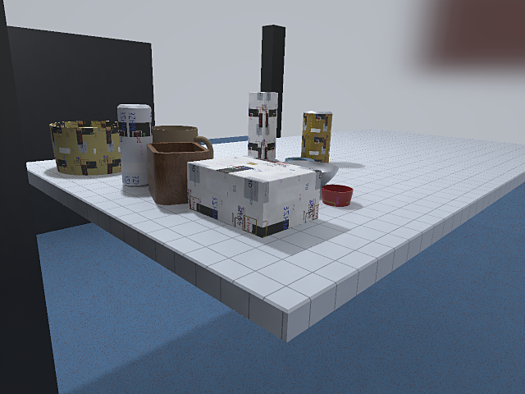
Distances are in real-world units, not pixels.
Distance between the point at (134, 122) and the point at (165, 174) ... 130 mm
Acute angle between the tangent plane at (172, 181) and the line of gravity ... 0°
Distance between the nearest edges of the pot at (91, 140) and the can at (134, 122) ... 75 mm
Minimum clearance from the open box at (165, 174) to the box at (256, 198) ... 12 mm
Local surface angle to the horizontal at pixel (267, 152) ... 90°
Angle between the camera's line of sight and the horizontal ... 16°
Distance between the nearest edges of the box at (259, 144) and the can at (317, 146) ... 61 mm
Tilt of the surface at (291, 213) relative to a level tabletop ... 90°
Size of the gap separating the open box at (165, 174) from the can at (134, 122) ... 12 mm
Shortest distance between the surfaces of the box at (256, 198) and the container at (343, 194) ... 59 mm
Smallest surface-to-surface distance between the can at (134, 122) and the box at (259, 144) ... 257 mm
